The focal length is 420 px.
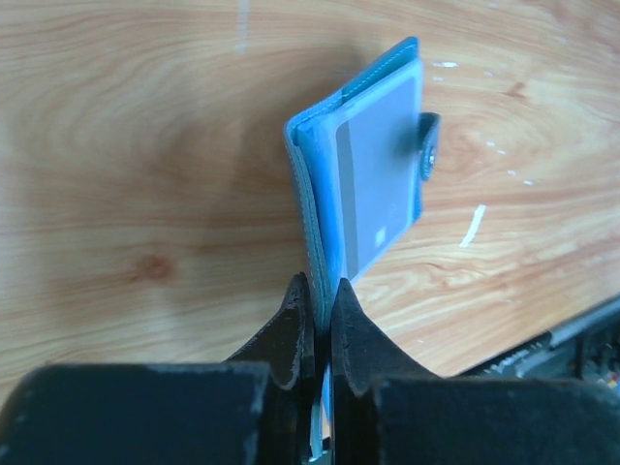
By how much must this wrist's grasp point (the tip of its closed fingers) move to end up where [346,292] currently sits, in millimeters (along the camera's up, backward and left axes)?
(1, 24, -6)

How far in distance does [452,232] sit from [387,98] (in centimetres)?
13.4

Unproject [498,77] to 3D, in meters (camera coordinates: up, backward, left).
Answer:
(0.103, -0.272, -0.125)

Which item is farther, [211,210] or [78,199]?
[211,210]

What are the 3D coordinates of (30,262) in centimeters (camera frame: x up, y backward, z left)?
(-1.0, -14.6, 9.5)

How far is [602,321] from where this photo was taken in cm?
43.6

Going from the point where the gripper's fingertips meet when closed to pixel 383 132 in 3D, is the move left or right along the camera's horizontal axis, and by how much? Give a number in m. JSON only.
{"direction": "right", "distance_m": 0.025}

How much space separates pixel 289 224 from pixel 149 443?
17.2 cm

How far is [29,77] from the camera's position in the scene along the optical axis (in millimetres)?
138

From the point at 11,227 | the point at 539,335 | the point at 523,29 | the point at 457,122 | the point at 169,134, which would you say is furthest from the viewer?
the point at 539,335

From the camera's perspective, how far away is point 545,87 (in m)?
0.306

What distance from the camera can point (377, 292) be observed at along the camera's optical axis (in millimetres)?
242

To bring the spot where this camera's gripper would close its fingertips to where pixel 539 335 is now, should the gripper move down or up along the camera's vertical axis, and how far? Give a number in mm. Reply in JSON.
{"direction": "down", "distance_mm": 75}

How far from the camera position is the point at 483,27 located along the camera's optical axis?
0.255m

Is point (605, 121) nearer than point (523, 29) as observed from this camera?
No

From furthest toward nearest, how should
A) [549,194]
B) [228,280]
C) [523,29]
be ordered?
[549,194], [523,29], [228,280]

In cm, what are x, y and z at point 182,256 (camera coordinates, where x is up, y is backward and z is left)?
(-1.0, -17.5, 5.2)

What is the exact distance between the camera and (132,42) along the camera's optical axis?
15.2 cm

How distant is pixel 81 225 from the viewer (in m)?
0.153

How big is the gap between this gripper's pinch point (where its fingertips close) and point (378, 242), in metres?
0.057

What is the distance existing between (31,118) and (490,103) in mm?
253

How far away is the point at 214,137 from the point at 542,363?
0.370m

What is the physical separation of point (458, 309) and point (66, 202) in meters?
0.245

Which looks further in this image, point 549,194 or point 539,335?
point 539,335

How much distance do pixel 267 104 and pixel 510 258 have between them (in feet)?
0.757

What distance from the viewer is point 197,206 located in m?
0.175

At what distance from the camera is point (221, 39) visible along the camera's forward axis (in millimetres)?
169
